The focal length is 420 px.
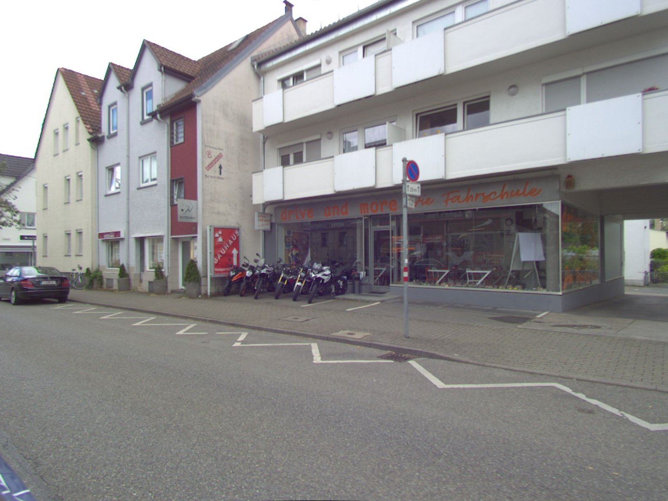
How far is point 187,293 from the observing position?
1489 cm

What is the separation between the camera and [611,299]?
1543cm

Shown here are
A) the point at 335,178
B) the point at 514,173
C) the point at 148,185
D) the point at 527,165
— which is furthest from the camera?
the point at 148,185

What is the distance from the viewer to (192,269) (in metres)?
15.0

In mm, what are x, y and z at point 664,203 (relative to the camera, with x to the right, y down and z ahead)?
(10502, -1437, 13670)

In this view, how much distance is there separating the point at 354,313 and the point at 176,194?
10054 millimetres

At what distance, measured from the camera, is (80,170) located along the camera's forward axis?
21732mm

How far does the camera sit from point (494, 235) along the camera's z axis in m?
16.9

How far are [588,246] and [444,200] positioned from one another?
6.31 meters

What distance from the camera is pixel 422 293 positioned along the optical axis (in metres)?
12.7

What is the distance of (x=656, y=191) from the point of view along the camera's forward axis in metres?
13.8

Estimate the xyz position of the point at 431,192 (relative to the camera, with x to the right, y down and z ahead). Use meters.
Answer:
(2.87, -1.68, 12.45)

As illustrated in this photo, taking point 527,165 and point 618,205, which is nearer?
point 527,165

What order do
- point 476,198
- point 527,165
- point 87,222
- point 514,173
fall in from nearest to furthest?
point 527,165, point 514,173, point 476,198, point 87,222

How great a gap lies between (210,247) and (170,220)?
298 centimetres

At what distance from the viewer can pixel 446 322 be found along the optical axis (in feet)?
30.1

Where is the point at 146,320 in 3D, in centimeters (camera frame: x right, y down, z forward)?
(-507, 185, 1110)

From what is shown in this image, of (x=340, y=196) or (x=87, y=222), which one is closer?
(x=340, y=196)

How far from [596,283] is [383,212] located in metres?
7.11

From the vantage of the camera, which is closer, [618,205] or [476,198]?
[476,198]

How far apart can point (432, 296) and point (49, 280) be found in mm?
13791

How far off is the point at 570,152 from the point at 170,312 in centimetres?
1110

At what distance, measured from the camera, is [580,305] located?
1174 cm
